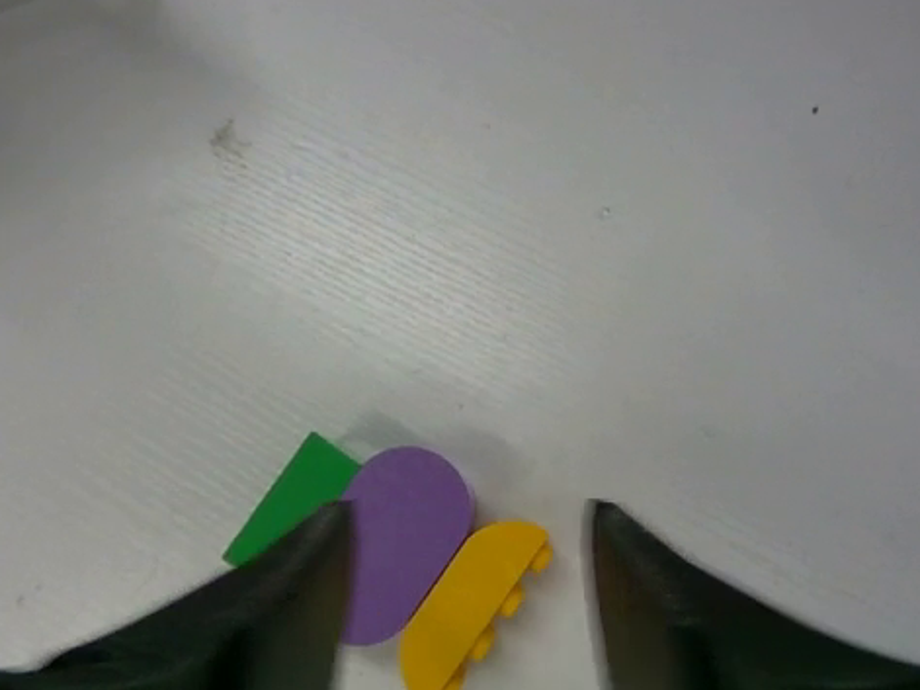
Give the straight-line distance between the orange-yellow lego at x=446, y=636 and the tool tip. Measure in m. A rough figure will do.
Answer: 0.09
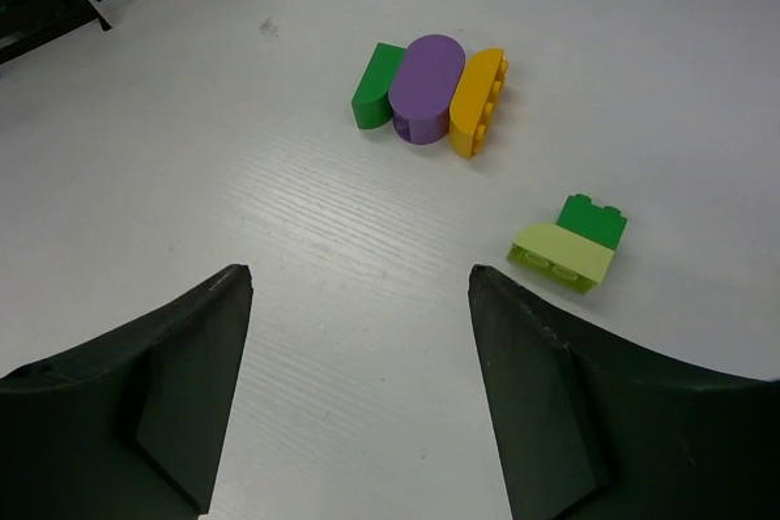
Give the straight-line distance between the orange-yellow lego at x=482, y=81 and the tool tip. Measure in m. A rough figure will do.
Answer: 0.19
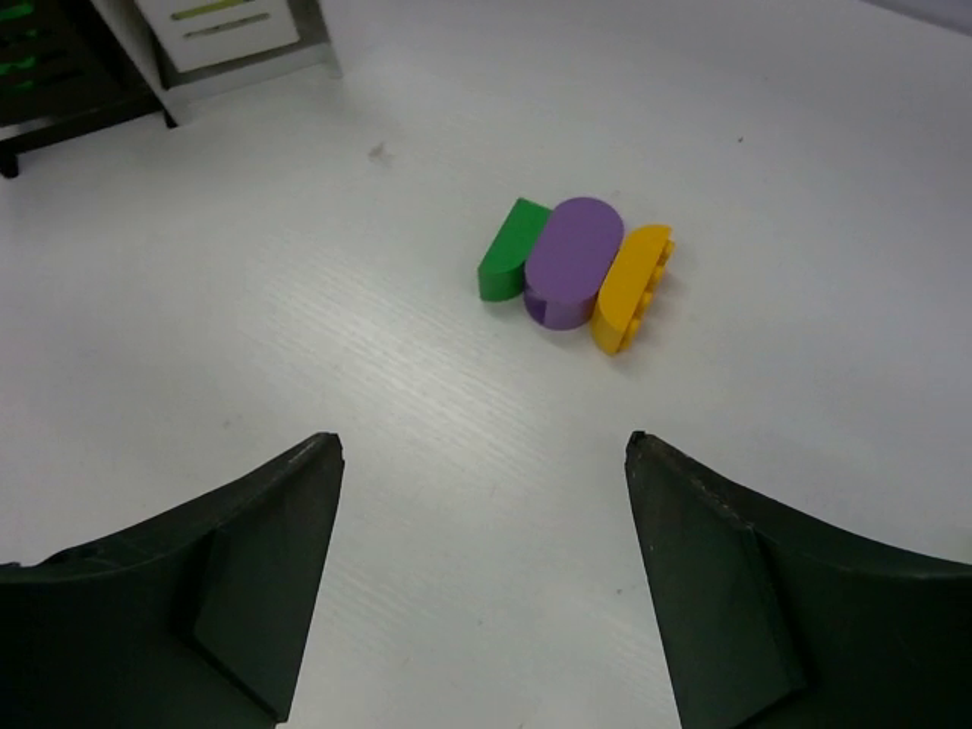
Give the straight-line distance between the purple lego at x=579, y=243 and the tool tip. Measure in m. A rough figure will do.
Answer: 0.17
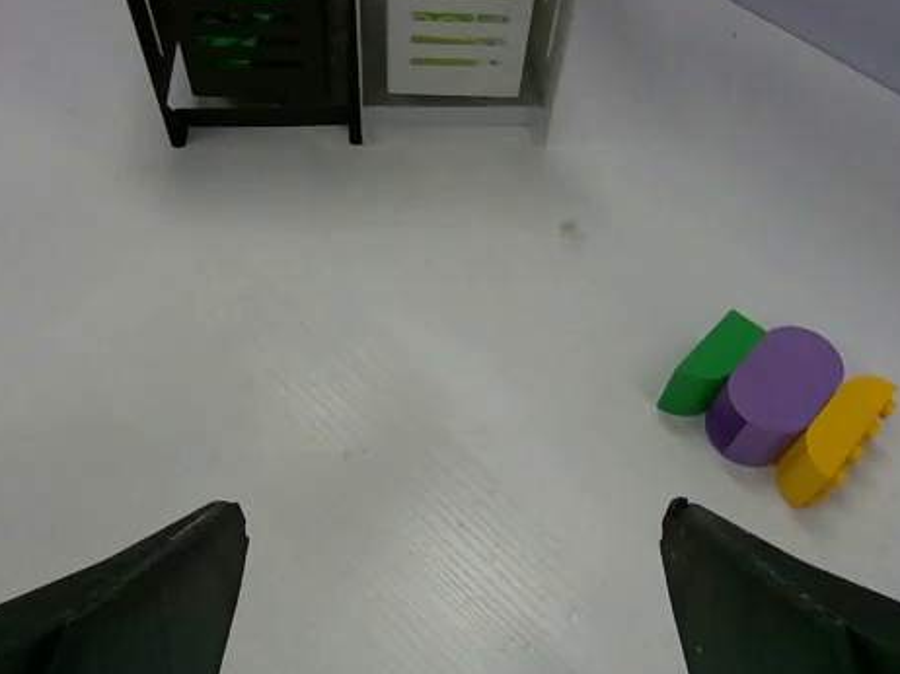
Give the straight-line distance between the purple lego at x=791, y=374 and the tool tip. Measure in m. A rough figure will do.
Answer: 0.24
